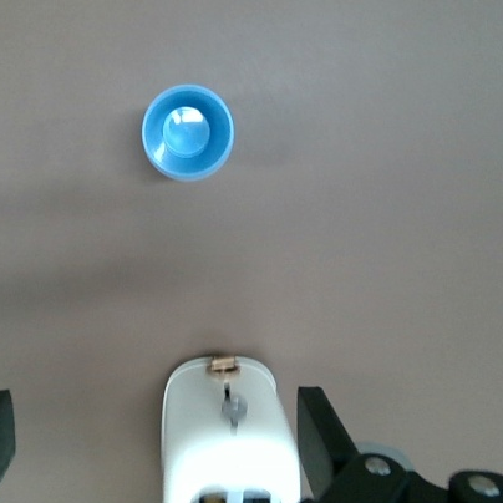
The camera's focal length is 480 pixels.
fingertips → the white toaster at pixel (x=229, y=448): 31.6 centimeters
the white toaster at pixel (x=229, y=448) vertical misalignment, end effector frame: down 17.9 centimeters
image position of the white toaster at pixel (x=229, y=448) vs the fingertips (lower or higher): lower
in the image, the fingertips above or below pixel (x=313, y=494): above
